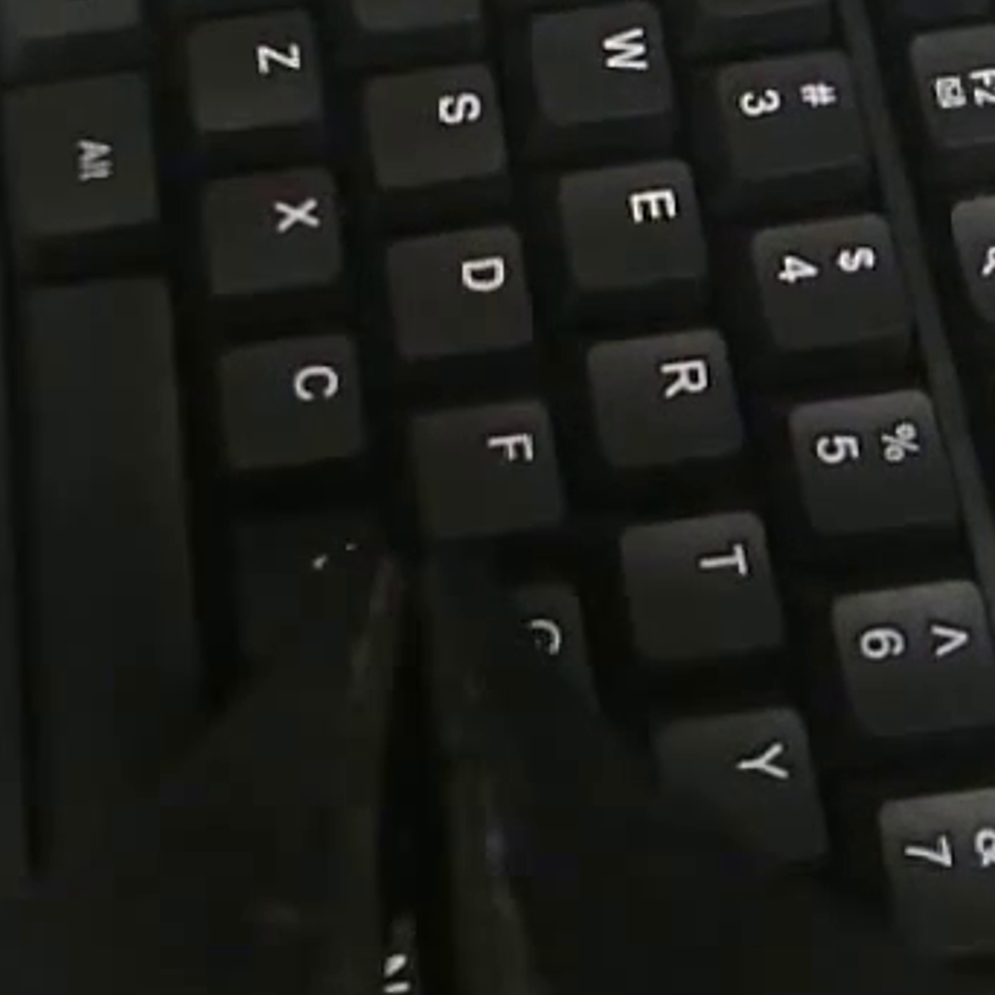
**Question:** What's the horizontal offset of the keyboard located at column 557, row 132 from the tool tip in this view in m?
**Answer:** Right 0.017 m

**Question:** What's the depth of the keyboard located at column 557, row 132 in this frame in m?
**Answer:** About 0.156 m

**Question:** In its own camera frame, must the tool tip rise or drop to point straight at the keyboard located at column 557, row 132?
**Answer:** Up

